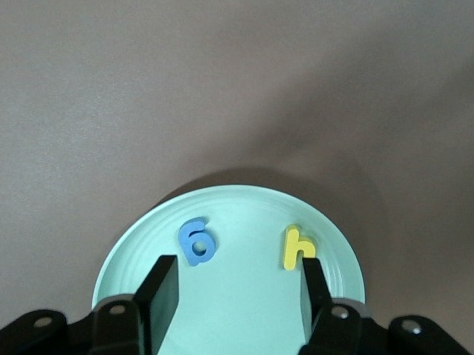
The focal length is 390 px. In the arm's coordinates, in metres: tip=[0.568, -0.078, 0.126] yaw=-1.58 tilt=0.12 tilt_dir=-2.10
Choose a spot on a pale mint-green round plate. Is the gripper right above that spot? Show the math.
Pale mint-green round plate: at (240, 337)
Spot straight below the gripper: (231, 200)
Error right in the image ≈ 0.003 m
Error up in the image ≈ -0.117 m
Image right, in the arm's axes = (cos(yaw), sin(yaw)) = (cos(-1.58), sin(-1.58)) = (-0.009, -1.000)
Image up, in the arm's axes = (-sin(yaw), cos(yaw)) = (1.000, -0.009)
Move = error right × image right + error up × image up = 0.003 × (-0.009, -1.000) + (-0.117) × (1.000, -0.009) = (-0.117, -0.002) m
Goal = tip + move = (0.568, -0.078) + (-0.117, -0.002) = (0.451, -0.080) m
Length of the move = √((-0.117)² + (-0.002)²) = 0.117 m
Lined up (within 0.02 m)? 0.117 ≥ 0.02, so no
